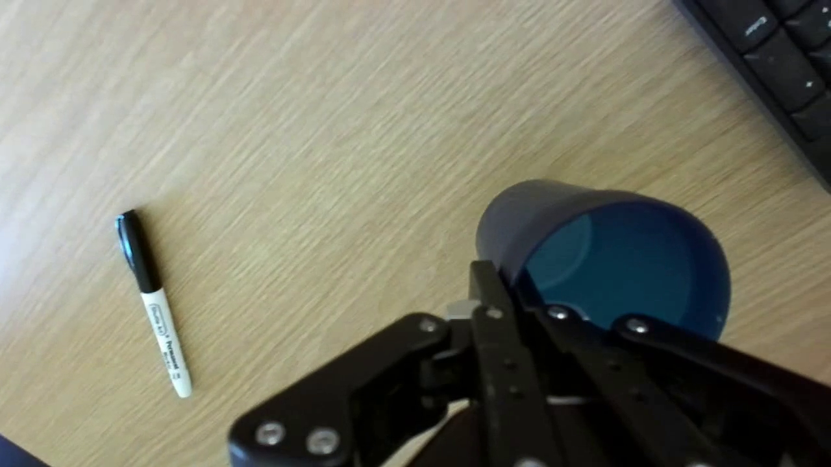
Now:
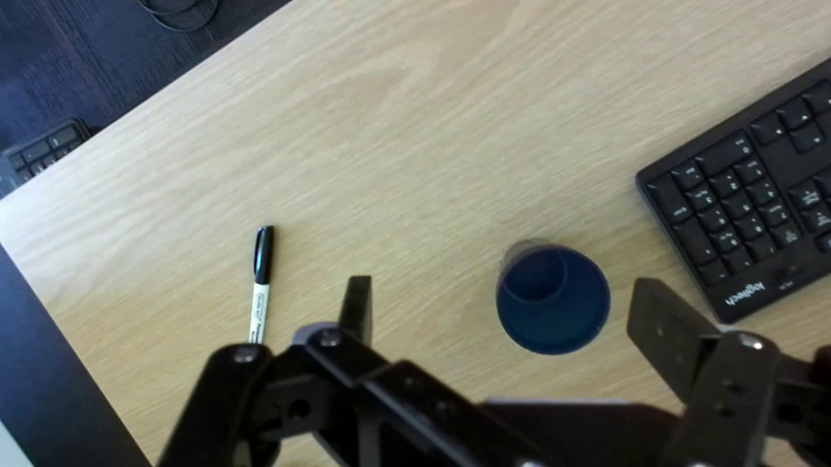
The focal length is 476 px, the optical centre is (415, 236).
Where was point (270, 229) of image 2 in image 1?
[132, 216]
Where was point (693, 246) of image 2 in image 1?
[783, 79]
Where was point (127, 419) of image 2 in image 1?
out of view
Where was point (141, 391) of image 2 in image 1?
[72, 444]
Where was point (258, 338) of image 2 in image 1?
[176, 358]
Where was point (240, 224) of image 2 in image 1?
[92, 217]
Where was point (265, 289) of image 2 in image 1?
[158, 297]
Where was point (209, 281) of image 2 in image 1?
[87, 301]
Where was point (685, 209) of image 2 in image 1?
[765, 18]
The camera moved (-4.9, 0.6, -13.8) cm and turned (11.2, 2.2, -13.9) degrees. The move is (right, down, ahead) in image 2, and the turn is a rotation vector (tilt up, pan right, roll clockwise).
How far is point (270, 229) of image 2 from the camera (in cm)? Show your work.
In image 1: (132, 216)
Lens distortion: small
With the camera's turn undone = (132, 216) rotated by (-11.2, -2.2, 13.9) degrees = (110, 238)
Shift in x = 110 - 270 = -160 px
Pixels from centre = 110 - 415 = -305 px
Depth = (focal length × move right - pixels from centre × move ahead) / shift = (476 × (-4.9) - (-305) × (-13.8)) / (-160) = (-2332.4 - 4209) / (-160) = -6541.4 / (-160) = 40.9 cm
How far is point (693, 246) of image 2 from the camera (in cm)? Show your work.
In image 1: (783, 79)
Lens distortion: small
With the camera's turn undone = (783, 79) rotated by (-11.2, -2.2, 13.9) degrees = (760, 264)
Shift in x = 760 - 693 = 67 px
Pixels from centre = 760 - 415 = 345 px
Depth = (focal length × move right - pixels from centre × move ahead) / shift = (476 × (-4.9) - 345 × (-13.8)) / 67 = (-2332.4 - (-4761)) / 67 = 2428.6 / 67 = 36.2 cm
